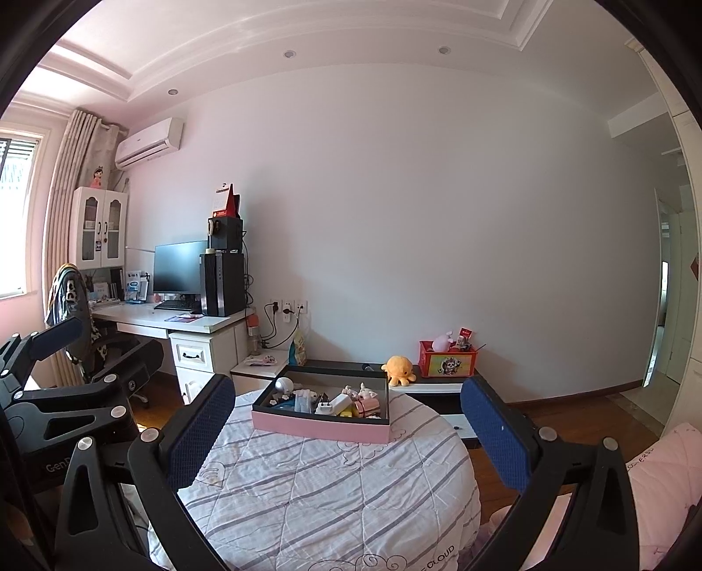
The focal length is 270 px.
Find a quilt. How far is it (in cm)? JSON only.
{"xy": [333, 492], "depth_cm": 34.7}
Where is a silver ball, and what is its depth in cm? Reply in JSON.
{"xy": [284, 384], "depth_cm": 59.9}
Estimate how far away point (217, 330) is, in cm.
136.4
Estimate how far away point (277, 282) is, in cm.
173.8
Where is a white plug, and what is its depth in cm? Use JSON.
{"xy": [323, 408], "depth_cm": 52.0}
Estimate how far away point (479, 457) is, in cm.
124.7
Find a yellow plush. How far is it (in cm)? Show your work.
Location: (398, 370)
Edges: (392, 356), (405, 386)
Size in the image = sqrt((405 - 392)**2 + (386 - 356)**2) = 33 px
True size ~ 18.2 cm
Depth = focal length * true size / size in the image = 270 * 18.2 / 33 = 148.9 cm
